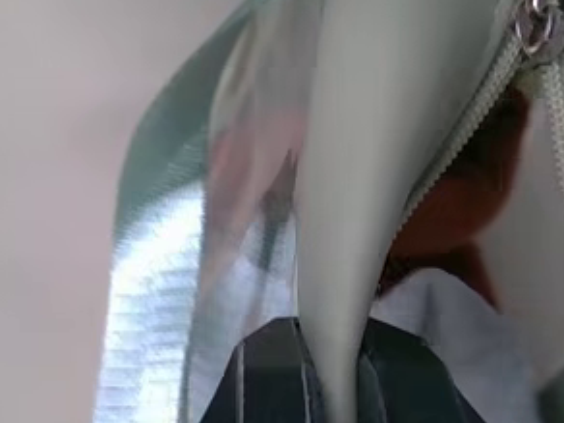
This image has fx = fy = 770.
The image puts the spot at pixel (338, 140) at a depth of 89 millimetres.
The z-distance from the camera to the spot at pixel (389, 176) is 85 millimetres.
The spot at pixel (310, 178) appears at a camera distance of 89 millimetres.
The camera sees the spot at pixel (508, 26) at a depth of 102 millimetres.
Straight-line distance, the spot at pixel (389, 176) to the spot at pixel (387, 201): 3 millimetres.
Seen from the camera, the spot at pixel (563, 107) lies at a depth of 101 millimetres.
